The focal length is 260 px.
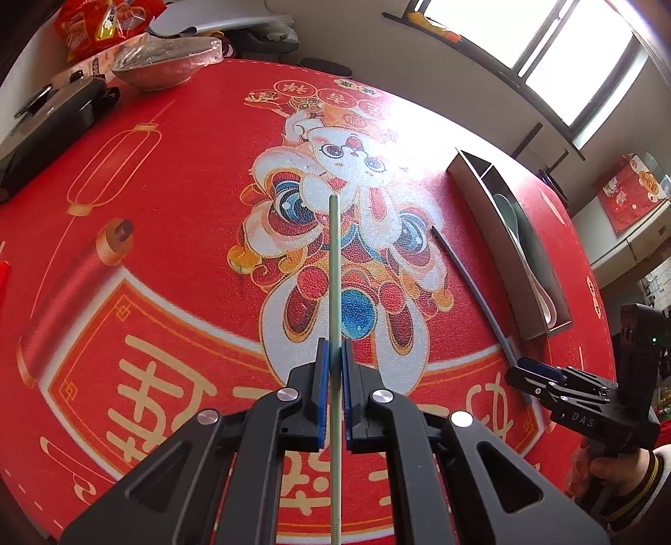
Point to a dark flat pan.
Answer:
(45, 122)

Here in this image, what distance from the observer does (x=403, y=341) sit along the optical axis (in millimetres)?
188

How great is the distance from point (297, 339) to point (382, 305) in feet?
0.236

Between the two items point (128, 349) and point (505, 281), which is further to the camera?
point (505, 281)

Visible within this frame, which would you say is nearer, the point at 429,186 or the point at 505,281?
the point at 505,281

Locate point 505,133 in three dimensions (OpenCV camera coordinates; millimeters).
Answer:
(976, -822, 1051)

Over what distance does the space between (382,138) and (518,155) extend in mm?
1451

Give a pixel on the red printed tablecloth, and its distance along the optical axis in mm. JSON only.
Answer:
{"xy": [167, 218], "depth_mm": 176}

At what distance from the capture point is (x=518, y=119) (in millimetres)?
944

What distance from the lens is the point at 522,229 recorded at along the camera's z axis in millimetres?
293

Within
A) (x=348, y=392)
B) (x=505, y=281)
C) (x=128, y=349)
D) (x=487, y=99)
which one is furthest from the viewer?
(x=487, y=99)

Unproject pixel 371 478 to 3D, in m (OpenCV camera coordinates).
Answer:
(0.026, 0.133, 0.133)

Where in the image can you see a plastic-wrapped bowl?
[164,67]

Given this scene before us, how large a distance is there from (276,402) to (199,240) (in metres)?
0.150

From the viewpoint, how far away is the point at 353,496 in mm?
124

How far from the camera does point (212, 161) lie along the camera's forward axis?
217mm

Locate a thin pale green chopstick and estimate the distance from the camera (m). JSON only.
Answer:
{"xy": [334, 268], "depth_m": 0.136}

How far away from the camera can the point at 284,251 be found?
194 millimetres

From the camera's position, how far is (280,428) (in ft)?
0.212

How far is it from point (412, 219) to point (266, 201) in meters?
0.147

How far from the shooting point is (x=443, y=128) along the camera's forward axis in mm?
431
